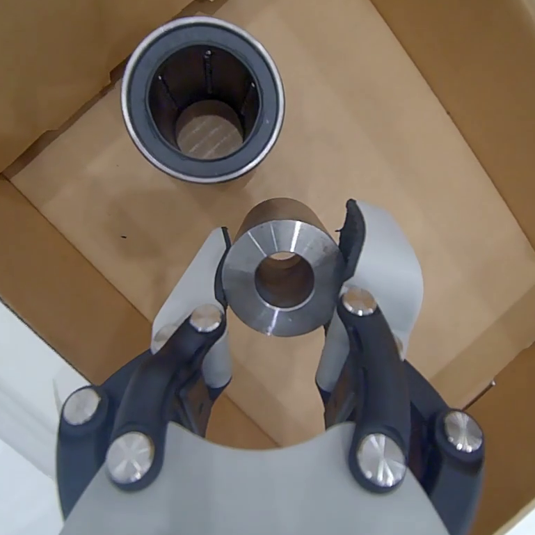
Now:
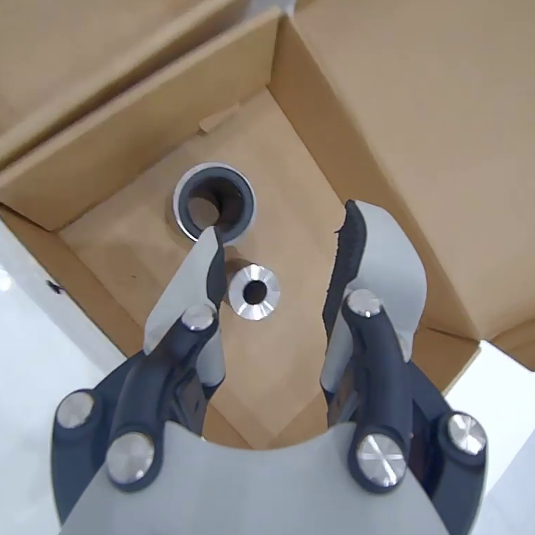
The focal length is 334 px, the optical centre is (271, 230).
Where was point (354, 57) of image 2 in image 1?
out of view
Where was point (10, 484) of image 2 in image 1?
[7, 490]
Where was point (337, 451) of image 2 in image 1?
on the gripper
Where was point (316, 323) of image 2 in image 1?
hidden
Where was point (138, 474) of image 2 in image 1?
on the gripper
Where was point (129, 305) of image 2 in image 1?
[121, 279]
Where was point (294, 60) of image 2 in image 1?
out of view
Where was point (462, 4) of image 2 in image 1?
out of view
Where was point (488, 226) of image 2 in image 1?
out of view
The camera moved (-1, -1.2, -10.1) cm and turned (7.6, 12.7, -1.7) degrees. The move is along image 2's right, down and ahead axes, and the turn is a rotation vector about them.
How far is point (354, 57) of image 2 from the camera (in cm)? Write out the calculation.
Match in image 1: out of view, so can't triangulate
Estimated depth ≈ 21.6 cm
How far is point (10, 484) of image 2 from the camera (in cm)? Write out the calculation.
Match in image 1: (7, 490)
Lens distortion: too large to triangulate
Estimated depth ≈ 22.6 cm
